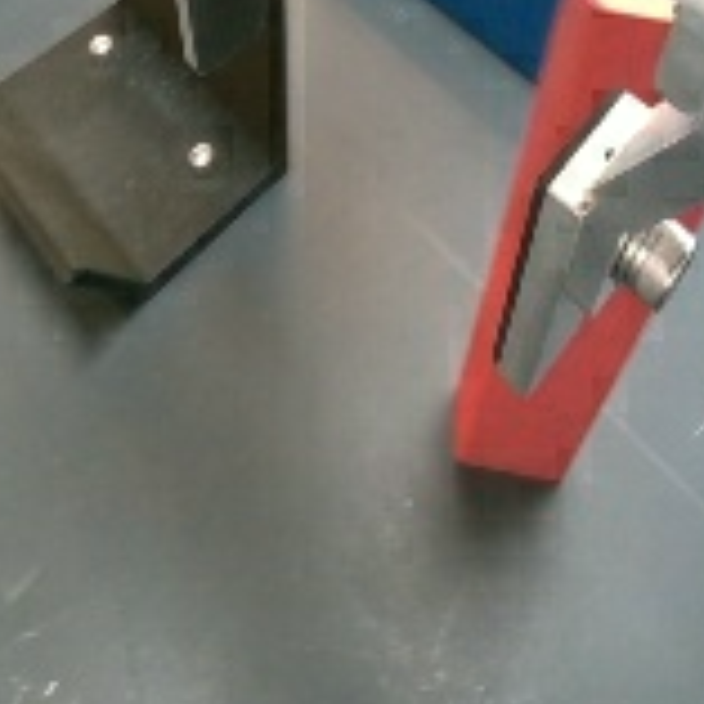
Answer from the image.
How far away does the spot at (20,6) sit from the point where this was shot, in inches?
13.7
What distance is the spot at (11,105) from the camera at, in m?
0.309
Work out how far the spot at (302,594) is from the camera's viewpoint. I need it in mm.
236
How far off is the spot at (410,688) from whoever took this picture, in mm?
227
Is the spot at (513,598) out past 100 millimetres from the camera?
Yes.
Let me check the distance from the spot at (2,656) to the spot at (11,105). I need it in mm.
185
